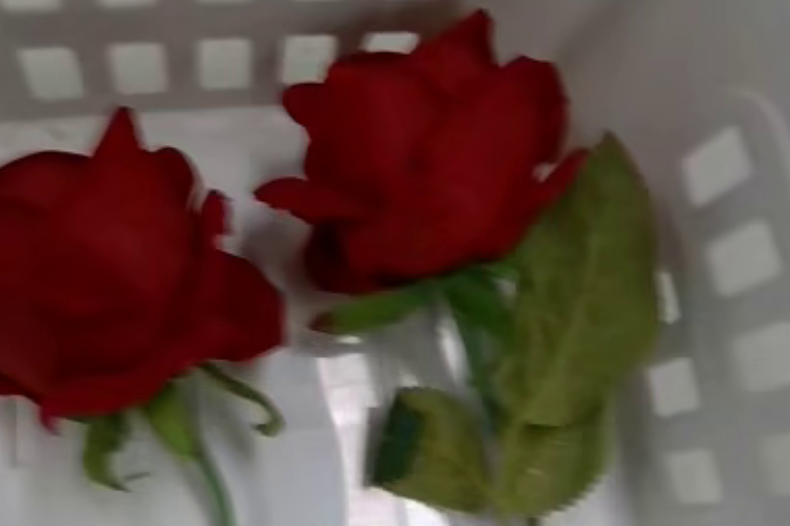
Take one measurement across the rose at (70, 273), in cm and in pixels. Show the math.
Actual span ~ 6.5 cm
Edge pixels: (20, 159), (128, 404)
Span in the image = sqrt((128 - 20)**2 + (404 - 159)**2) = 268 px
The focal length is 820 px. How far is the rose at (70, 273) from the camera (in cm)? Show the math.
Distance from the camera = focal length * actual span / span in the image = 820 * 6.5 / 268 = 19.9 cm
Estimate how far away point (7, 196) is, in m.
0.191
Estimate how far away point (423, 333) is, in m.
0.249
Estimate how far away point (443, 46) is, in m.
0.205
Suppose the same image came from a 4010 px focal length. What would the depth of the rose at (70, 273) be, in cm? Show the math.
Distance from the camera = focal length * actual span / span in the image = 4010 * 6.5 / 268 = 97.3 cm
